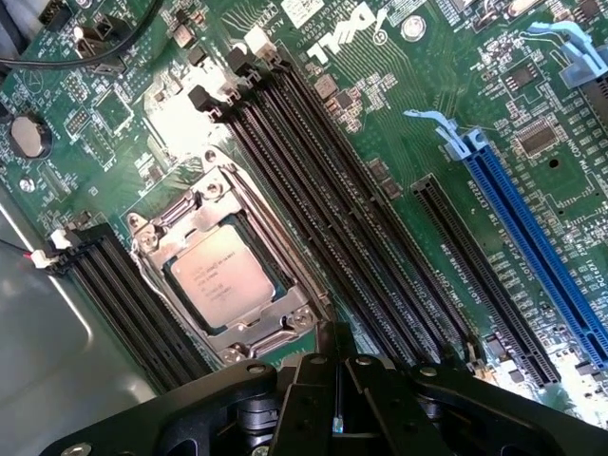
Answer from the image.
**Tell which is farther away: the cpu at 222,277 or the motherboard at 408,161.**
The cpu is the more distant one.

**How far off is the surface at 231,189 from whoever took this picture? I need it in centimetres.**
Close to 16.1 centimetres.

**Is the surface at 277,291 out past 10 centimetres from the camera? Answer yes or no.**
yes

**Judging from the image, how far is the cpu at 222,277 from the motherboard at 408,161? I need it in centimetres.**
About 9.5 centimetres.

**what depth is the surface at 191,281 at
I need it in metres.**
The camera is 0.176 metres from the surface at 191,281.

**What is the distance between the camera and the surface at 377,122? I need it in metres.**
Estimated at 0.141 metres.

